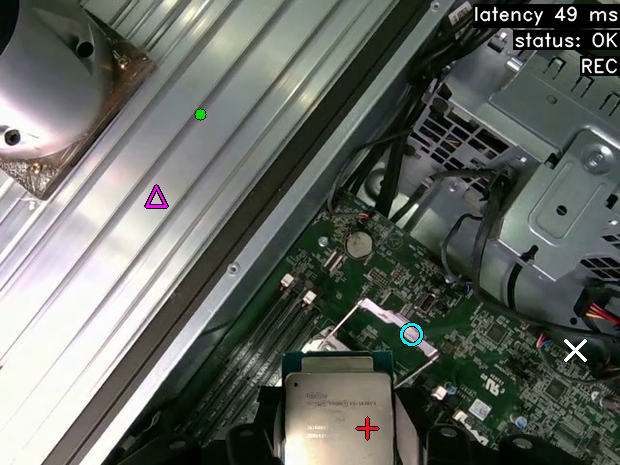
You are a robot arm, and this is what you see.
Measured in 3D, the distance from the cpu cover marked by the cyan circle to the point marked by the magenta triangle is 24.2 centimeters.
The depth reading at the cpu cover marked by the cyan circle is 24.3 centimeters.
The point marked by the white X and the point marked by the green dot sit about 36.8 centimeters from each other.
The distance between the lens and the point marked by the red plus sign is 14.8 centimeters.
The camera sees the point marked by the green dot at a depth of 34.2 centimeters.
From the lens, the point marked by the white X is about 29.7 centimeters away.
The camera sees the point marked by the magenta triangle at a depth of 33.8 centimeters.
